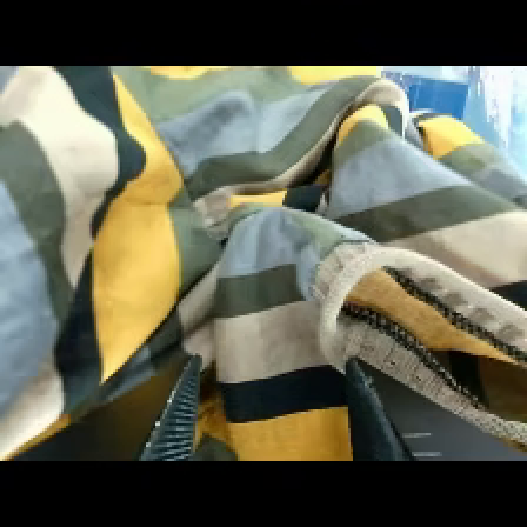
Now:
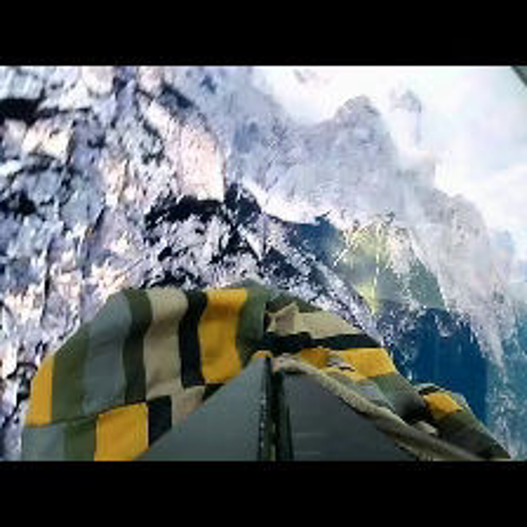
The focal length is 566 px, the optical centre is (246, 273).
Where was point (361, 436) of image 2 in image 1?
on the gripper
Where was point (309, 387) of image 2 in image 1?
on the gripper
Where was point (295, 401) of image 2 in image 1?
on the gripper
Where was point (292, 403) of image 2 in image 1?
on the gripper
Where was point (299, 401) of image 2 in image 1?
on the gripper
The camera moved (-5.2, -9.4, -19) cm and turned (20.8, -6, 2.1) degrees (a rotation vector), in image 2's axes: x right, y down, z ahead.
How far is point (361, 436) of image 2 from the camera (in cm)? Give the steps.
In image 1: it moves with the camera, so can't triangulate
Estimated depth ≈ 10.7 cm
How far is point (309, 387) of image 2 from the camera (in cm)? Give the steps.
In image 1: it moves with the camera, so can't triangulate
Estimated depth ≈ 12.9 cm
